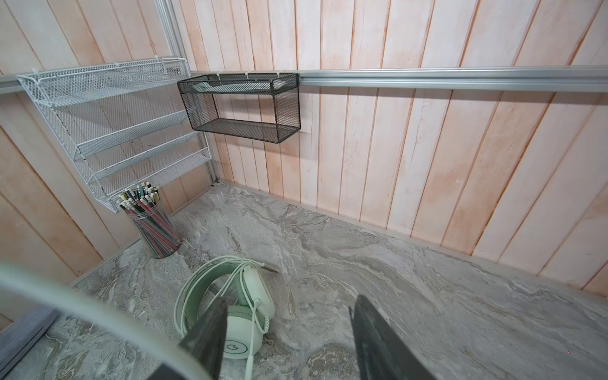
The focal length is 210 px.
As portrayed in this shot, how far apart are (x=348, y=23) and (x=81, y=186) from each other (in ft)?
2.590

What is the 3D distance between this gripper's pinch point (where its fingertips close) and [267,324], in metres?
0.334

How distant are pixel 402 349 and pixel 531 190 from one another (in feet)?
1.906

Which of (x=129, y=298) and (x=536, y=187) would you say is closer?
(x=536, y=187)

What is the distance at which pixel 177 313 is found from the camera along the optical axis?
46.4 cm

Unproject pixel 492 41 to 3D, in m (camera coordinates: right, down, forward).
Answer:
(0.350, -0.233, 0.365)

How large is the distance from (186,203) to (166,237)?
256mm

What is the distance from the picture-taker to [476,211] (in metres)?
0.492

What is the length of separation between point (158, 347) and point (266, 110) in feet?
2.206

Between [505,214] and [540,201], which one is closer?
[540,201]

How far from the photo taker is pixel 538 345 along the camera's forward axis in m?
0.367

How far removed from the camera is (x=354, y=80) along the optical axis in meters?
0.466

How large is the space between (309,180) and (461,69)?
44.6 centimetres

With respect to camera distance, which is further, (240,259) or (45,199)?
(45,199)

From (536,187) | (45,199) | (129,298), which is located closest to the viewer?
(536,187)

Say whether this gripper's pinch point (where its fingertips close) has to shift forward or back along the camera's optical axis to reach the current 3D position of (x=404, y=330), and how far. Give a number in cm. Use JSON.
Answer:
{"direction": "forward", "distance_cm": 30.7}

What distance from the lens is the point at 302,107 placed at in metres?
0.606

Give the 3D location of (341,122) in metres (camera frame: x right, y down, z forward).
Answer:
(0.139, -0.159, 0.567)

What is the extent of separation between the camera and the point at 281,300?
46.7cm

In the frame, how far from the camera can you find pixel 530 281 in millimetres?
455

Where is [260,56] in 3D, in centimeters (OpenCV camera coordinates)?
(-8.0, -34.2, 60.1)

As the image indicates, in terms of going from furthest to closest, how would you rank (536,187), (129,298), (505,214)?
1. (129,298)
2. (505,214)
3. (536,187)

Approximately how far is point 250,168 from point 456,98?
0.638 m

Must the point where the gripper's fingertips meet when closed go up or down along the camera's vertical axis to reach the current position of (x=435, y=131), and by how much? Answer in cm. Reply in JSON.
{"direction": "up", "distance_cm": 16.2}

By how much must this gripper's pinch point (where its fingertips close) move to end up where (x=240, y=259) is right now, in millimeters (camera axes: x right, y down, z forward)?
(-109, 106, 390)

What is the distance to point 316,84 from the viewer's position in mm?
506

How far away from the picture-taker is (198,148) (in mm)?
838
